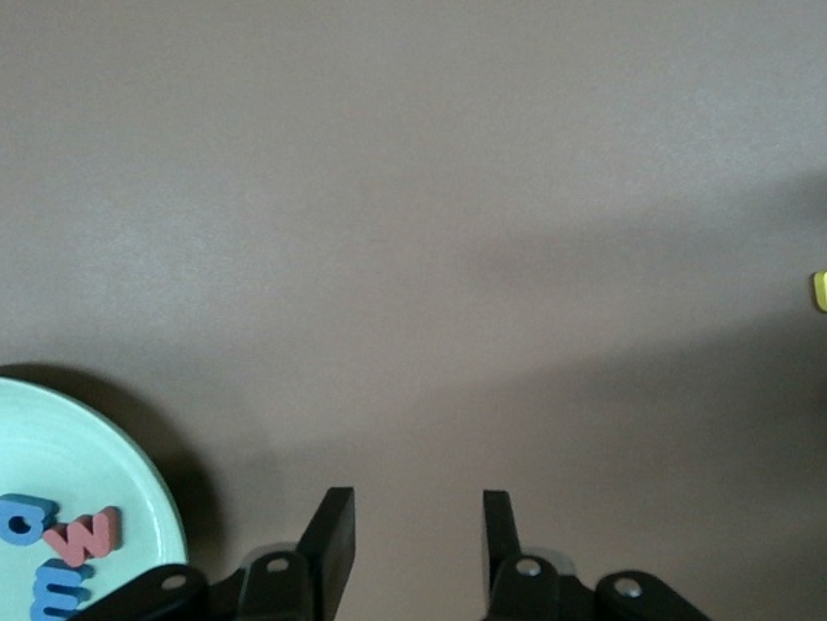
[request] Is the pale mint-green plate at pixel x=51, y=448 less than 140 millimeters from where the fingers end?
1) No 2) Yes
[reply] 1
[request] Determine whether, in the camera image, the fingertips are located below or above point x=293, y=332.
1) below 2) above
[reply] 1
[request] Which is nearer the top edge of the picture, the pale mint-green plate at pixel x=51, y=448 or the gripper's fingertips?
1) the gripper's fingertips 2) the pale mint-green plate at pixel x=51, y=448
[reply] 2
